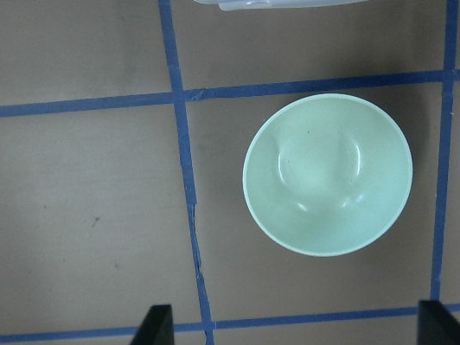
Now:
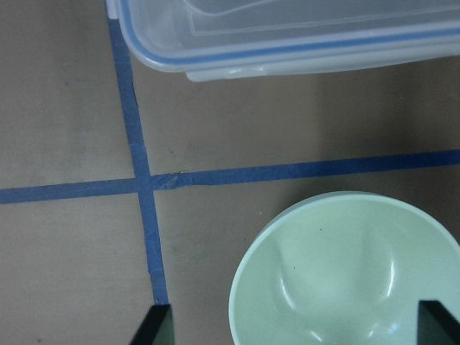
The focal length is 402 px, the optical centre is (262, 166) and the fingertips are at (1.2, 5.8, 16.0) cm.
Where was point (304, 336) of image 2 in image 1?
[294, 207]
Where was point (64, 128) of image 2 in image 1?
[120, 53]
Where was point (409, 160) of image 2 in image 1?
[373, 80]
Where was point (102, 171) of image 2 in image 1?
[148, 86]
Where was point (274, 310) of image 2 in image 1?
[274, 187]
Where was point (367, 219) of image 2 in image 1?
[339, 117]
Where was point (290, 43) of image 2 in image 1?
out of view
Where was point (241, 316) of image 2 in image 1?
[251, 186]
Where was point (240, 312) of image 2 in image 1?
[250, 182]
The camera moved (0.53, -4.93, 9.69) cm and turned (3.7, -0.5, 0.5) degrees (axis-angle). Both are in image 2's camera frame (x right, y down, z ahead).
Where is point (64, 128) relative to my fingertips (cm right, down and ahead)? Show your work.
In image 1: (120, 53)
Lens distortion: small
With the camera's turn undone = (120, 53) rotated by (-3.7, 0.5, -0.5) degrees = (125, 82)
Disparity in x = 125 - 64 = 61 px
Pixels from centre = 125 - 262 = -137 px
Depth = (focal length · move right - pixels from centre · move ahead) / disparity = (402 · 0.53 - (-137) · 9.69) / 61 = (213.06 - (-1327.53)) / 61 = 1540.59 / 61 = 25.3 cm
Right of the camera = (x - centre x) · depth / focal length = (64 - 262) · 25.3 / 402 = -12.5 cm
Down from the camera = (y - centre y) · depth / focal length = (128 - 166) · 25.3 / 402 = -2.4 cm
Offset = (right, down, depth) - fingertips = (-12.5, -2.4, 25.3) - (1.2, 5.8, 16.0) = (-13.7, -8.2, 9.3) cm
Between the fingers? no
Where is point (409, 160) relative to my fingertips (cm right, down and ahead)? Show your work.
In image 1: (373, 80)
Lens distortion: small
With the camera's turn undone = (373, 80) rotated by (-3.7, 0.5, -0.5) degrees = (375, 106)
Disparity in y = 106 - 160 = -54 px
Pixels from centre = 106 - 166 = -60 px
Depth = (focal length · move down - pixels from centre · move ahead) / disparity = (402 · (-4.93) - (-60) · 9.69) / (-54) = (-1981.86 - (-581.4)) / (-54) = -1400.46 / (-54) = 25.9 cm
Right of the camera = (x - centre x) · depth / focal length = (409 - 262) · 25.9 / 402 = 9.5 cm
Down from the camera = (y - centre y) · depth / focal length = (160 - 166) · 25.9 / 402 = -0.4 cm
Offset = (right, down, depth) - fingertips = (9.5, -0.4, 25.9) - (1.2, 5.8, 16.0) = (8.3, -6.2, 9.9) cm
Between the fingers? no
